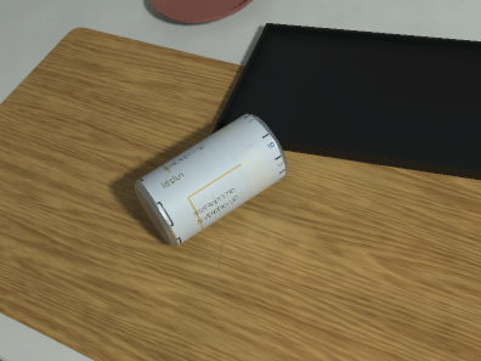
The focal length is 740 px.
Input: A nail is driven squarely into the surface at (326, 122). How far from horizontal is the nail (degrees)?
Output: 90 degrees
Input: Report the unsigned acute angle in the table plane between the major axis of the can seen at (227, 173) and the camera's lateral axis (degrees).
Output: 33 degrees
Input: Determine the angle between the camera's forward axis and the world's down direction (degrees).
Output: 41 degrees
